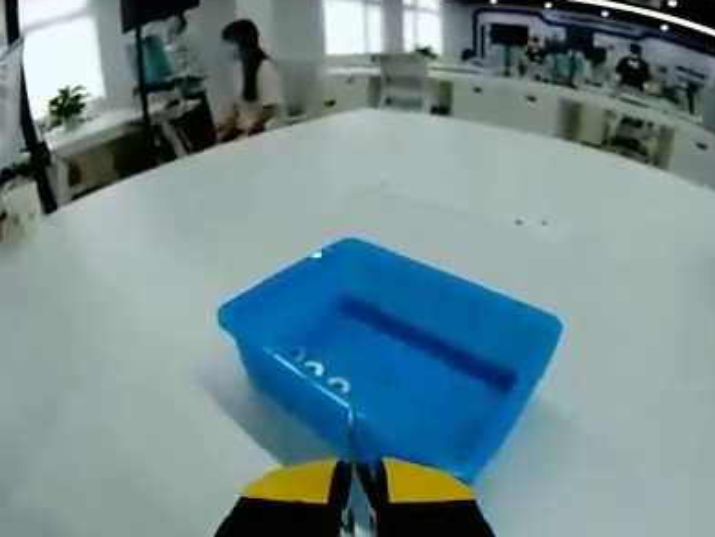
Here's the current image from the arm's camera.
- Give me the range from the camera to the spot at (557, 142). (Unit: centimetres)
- Approx. 79.2 centimetres.
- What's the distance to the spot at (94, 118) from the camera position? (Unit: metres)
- Approx. 2.407 metres.
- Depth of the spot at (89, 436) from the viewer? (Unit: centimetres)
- Approx. 19.0 centimetres.
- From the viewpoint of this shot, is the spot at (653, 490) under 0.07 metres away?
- No.
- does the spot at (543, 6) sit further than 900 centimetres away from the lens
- No.
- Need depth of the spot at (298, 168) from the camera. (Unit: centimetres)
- Approx. 61.9 centimetres.
